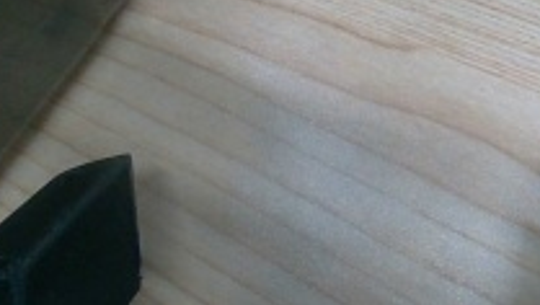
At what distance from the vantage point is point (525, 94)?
0.382 ft

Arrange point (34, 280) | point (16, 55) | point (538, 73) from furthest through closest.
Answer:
point (538, 73) → point (16, 55) → point (34, 280)

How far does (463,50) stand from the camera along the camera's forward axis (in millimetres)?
123

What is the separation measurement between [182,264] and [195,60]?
0.152 ft

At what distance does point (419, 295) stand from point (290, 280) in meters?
0.023

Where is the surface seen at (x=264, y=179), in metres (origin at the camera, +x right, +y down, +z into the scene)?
(-0.001, 0.005, 0.110)

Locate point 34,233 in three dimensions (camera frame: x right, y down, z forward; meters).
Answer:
(-0.028, 0.010, 0.068)

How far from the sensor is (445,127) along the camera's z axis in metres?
0.114

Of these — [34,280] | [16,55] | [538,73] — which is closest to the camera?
[34,280]

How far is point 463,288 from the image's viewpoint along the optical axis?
3.84 inches

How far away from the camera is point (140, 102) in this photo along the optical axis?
0.121 metres

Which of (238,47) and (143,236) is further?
(238,47)

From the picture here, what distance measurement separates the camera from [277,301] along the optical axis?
0.098 meters

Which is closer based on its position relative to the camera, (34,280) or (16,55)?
(34,280)

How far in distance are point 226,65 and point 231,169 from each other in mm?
26

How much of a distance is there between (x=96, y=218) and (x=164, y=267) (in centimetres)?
2.8

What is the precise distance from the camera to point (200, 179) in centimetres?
11.1

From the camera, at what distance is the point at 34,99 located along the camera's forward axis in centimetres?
11.7

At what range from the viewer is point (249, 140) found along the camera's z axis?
0.115 meters

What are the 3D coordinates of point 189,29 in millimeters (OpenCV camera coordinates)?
(-18, -28, 130)

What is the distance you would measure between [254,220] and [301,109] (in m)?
0.026

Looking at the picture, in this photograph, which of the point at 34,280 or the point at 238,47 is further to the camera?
the point at 238,47

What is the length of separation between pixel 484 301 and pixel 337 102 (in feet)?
0.160
